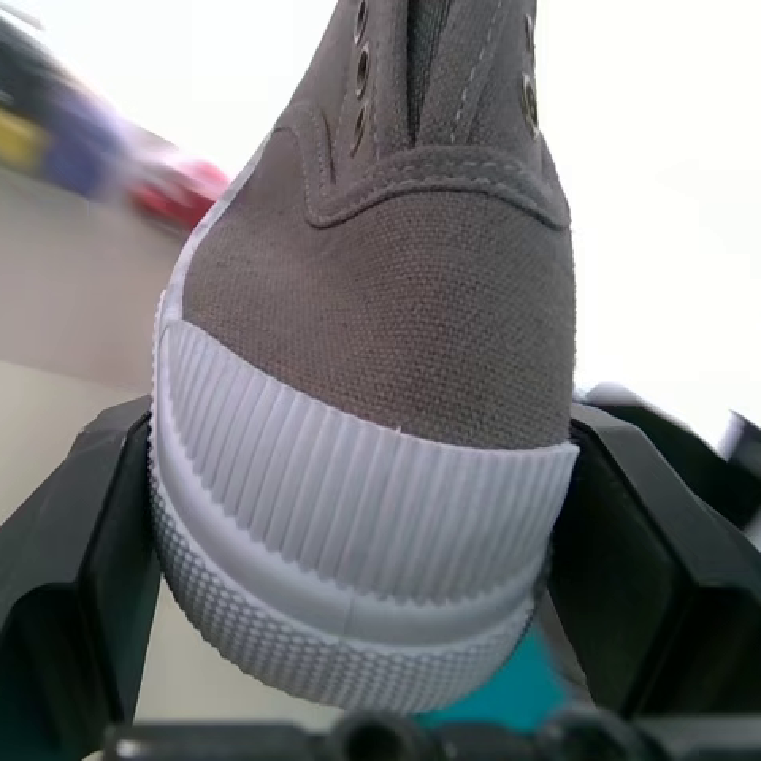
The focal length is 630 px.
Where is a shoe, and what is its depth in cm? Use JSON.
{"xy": [365, 341], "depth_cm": 6.7}
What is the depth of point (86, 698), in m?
0.067
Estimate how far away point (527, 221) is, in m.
0.071
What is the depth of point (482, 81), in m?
0.072
